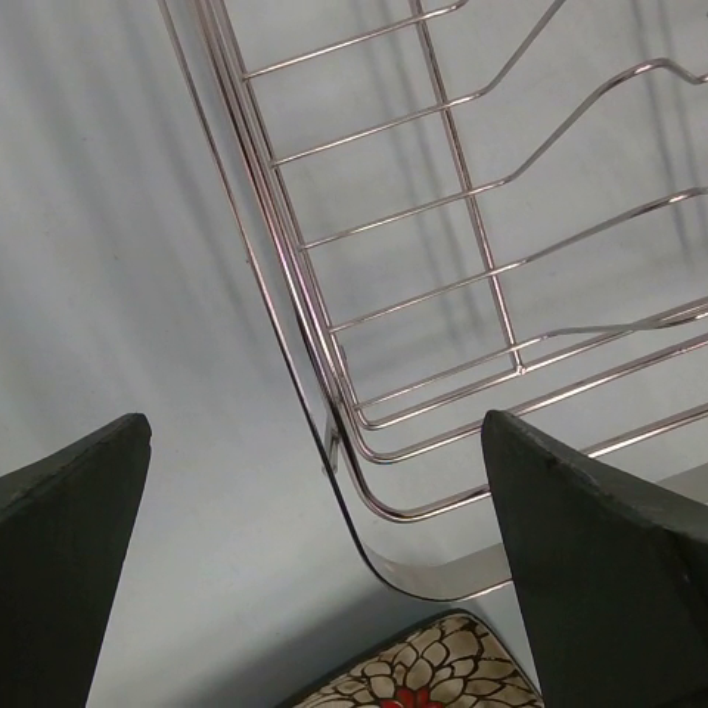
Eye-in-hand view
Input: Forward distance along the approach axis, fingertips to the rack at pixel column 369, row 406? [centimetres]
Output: 5.4 cm.
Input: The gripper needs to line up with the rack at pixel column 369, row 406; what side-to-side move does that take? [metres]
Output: 0.022 m right.
